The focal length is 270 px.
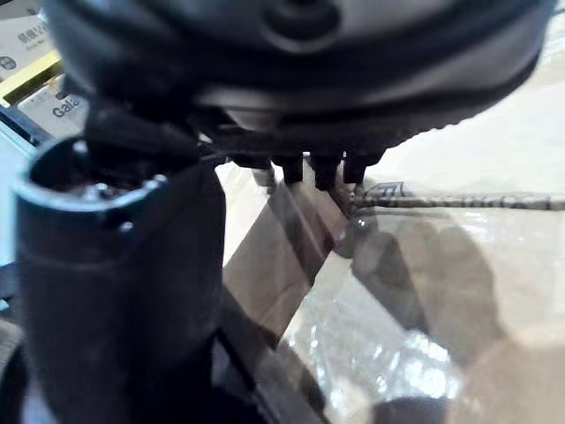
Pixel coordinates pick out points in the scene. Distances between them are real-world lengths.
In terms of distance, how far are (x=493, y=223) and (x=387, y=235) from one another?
4.3 cm

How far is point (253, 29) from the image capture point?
41 mm

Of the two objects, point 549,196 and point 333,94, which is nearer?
point 333,94

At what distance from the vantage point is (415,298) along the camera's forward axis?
0.356ft

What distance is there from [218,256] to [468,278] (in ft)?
0.304

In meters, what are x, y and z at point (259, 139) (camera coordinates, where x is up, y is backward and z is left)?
(0.019, -0.066, 0.007)

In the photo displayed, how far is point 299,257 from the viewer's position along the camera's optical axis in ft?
0.450

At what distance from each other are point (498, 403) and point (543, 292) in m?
0.037

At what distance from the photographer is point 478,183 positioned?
12.5cm

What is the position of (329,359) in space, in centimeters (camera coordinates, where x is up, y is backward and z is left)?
(-6.0, -11.4, -1.7)

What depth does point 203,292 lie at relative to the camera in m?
0.062

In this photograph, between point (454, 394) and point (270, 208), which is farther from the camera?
point (270, 208)

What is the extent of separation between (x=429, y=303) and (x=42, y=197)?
117 mm

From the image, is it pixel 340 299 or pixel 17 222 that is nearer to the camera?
pixel 17 222

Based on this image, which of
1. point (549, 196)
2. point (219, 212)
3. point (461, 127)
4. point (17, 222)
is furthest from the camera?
point (461, 127)

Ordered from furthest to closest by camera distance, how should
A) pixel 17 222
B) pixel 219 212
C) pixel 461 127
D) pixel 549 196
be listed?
pixel 461 127 → pixel 549 196 → pixel 219 212 → pixel 17 222

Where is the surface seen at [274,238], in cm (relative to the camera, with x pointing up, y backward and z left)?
(-1.0, -13.4, 0.7)

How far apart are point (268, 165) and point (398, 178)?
0.084 meters

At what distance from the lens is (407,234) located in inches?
5.10

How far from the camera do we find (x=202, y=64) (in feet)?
0.151

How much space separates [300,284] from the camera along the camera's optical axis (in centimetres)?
13.6

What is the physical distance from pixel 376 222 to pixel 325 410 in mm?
90

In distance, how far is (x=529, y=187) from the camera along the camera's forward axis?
0.110 m
